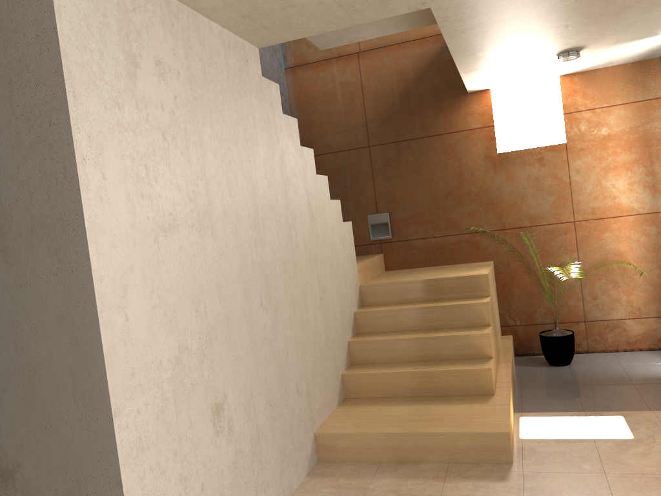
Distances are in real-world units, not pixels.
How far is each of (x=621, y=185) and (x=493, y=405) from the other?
262 centimetres

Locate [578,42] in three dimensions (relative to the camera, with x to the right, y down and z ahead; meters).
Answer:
(1.77, -1.46, 4.09)

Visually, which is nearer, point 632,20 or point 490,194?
point 632,20

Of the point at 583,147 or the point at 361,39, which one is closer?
the point at 361,39

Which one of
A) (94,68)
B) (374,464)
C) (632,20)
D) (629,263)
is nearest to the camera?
(94,68)

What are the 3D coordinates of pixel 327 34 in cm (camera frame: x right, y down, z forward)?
(-2, -154, 414)

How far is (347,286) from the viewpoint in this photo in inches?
177

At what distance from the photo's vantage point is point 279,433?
304 cm

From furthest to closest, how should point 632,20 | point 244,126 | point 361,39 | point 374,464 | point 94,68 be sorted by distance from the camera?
point 361,39, point 632,20, point 374,464, point 244,126, point 94,68

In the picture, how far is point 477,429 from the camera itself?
10.7 ft

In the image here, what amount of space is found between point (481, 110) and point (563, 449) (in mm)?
3208

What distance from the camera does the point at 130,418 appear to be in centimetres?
195

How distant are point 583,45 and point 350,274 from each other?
7.94ft

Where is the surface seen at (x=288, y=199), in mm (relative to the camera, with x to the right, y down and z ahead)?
(-259, -299, 3513)

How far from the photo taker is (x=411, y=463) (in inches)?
131

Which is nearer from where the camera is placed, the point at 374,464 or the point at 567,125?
the point at 374,464

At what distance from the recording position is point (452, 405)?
3687 millimetres

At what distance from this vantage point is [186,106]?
2505 mm

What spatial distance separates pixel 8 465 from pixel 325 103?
14.9 ft

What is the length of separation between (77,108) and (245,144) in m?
1.22

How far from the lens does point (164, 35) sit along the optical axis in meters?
2.40

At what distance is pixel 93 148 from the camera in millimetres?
1919

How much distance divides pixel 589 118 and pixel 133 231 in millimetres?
4390
